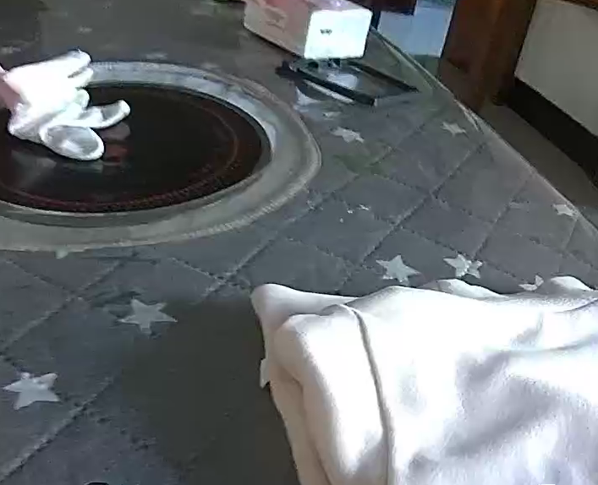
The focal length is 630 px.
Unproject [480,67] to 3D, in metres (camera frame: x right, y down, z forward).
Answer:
(0.521, -0.525, 1.741)

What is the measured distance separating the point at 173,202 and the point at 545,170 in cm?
211.3

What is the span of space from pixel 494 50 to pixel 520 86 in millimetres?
1047

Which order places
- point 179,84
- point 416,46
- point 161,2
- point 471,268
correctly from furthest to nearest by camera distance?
point 416,46 → point 161,2 → point 179,84 → point 471,268

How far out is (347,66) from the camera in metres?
0.649

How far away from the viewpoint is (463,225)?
419 mm

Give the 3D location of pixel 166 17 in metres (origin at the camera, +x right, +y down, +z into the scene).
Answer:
(-0.166, -0.286, 0.744)

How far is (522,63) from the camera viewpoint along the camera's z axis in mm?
2632

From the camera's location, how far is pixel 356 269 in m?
0.355

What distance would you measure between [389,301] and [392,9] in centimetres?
399.8

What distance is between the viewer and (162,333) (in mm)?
290

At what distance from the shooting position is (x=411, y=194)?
441 mm

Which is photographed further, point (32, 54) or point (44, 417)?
point (32, 54)

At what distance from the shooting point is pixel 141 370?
269 mm

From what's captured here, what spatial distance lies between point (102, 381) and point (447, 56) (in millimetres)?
3153

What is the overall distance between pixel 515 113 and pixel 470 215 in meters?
2.465

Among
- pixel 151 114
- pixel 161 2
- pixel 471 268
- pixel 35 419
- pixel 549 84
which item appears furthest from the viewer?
pixel 549 84

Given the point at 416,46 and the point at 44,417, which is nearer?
the point at 44,417

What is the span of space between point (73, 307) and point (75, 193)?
11.4 cm

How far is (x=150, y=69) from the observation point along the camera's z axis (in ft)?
1.916

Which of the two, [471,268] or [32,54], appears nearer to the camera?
[471,268]

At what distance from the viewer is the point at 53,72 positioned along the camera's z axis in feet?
1.518

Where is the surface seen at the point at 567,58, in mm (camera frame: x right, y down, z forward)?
(1083, -790, 2355)
